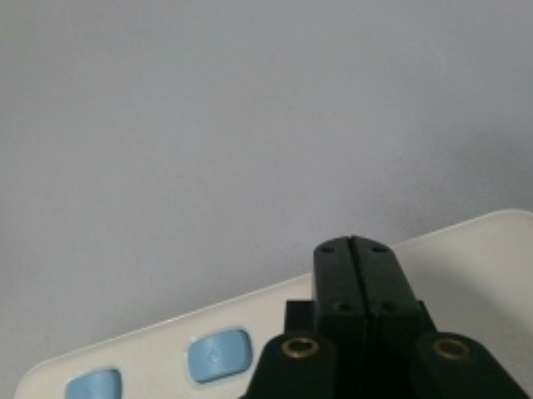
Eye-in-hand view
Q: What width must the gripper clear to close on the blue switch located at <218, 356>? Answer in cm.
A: 1.1 cm
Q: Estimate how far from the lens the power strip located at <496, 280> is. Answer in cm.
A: 10.5 cm
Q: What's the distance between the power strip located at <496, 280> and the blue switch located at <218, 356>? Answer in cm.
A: 7.3 cm
